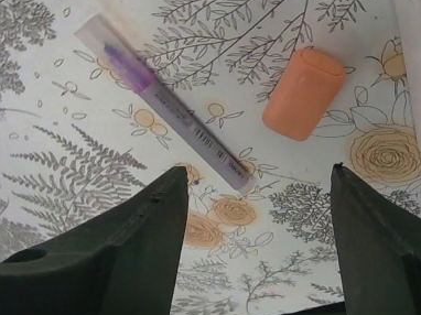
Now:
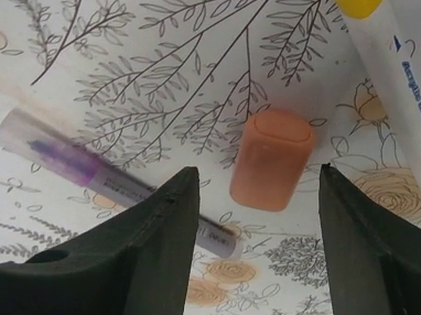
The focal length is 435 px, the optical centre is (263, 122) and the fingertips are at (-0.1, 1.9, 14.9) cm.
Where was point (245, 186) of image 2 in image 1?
[279, 111]
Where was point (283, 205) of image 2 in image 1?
[306, 136]
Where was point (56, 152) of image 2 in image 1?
[123, 59]
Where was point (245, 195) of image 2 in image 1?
[276, 121]
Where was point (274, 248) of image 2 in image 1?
[279, 192]
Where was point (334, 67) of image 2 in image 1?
[372, 21]
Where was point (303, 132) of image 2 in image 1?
[338, 69]
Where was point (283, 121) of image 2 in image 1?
[324, 58]
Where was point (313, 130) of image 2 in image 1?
[344, 73]
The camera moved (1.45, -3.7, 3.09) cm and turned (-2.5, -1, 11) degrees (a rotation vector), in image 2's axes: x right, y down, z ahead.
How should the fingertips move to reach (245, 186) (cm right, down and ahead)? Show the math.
Same point in image 1: (279, 111)
Lens distortion: small
Without the rotation = (279, 111) rotated by (2.5, 1, -11) degrees = (282, 88)
Shift in y = 88 - 186 = -98 px
Pixels from centre = 88 - 122 = -34 px
Depth = (focal length * move down - pixels from centre * move ahead) / shift = (435 * (-3.7) - (-34) * 3.09) / (-98) = (-1609.5 - (-105.06)) / (-98) = -1504.44 / (-98) = 15.4 cm
Right of the camera = (x - centre x) * depth / focal length = (245 - 263) * 15.4 / 435 = -0.6 cm
Down from the camera = (y - centre y) * depth / focal length = (186 - 122) * 15.4 / 435 = 2.3 cm
From the fingertips = (right, down, depth) - fingertips = (-0.6, 2.3, 15.4) - (-0.1, 1.9, 14.9) = (-0.5, 0.4, 0.5) cm
Between the fingers? yes
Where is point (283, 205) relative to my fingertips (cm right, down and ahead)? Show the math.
Same point in image 1: (306, 136)
Lens distortion: small
Without the rotation = (306, 136) rotated by (2.5, 1, -11) degrees = (314, 108)
Shift in y = 108 - 205 = -97 px
Pixels from centre = 108 - 122 = -14 px
Depth = (focal length * move down - pixels from centre * move ahead) / shift = (435 * (-3.7) - (-14) * 3.09) / (-97) = (-1609.5 - (-43.26)) / (-97) = -1566.24 / (-97) = 16.1 cm
Right of the camera = (x - centre x) * depth / focal length = (283 - 263) * 16.1 / 435 = 0.7 cm
Down from the camera = (y - centre y) * depth / focal length = (205 - 122) * 16.1 / 435 = 3.1 cm
From the fingertips = (right, down, depth) - fingertips = (0.7, 3.1, 16.1) - (-0.1, 1.9, 14.9) = (0.8, 1.2, 1.2) cm
Between the fingers? maybe
